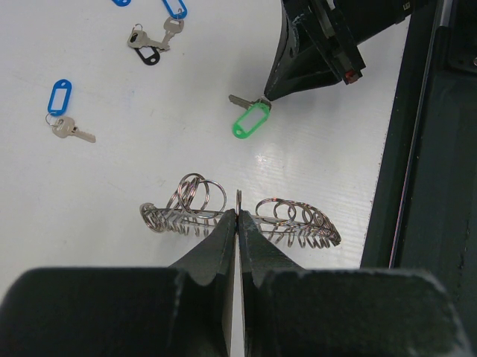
The arm sets a ruler down so it separates the blue-tagged key at x=62, y=88 from the green tag at x=252, y=119. Which side of the ruler is the blue-tagged key at x=62, y=88 on in the image, left or right?

left

If something is placed just left of the green tag at x=252, y=119 in the picture, is it on the side of the green tag at x=252, y=119 that faces the blue-tagged key at x=62, y=88?

yes

